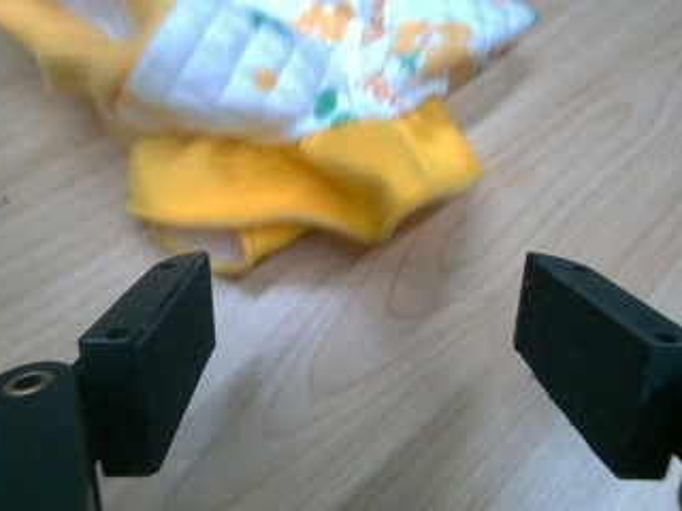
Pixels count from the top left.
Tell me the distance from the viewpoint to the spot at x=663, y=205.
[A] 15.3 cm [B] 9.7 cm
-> [A] 15.3 cm
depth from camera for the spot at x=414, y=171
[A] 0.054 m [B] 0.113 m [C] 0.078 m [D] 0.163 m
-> [B] 0.113 m
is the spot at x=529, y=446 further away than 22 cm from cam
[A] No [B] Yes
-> [A] No
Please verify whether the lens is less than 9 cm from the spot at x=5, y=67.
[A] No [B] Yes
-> [A] No
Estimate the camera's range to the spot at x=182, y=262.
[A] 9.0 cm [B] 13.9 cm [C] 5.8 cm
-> [A] 9.0 cm
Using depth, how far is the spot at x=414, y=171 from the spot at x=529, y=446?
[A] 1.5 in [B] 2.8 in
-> [B] 2.8 in
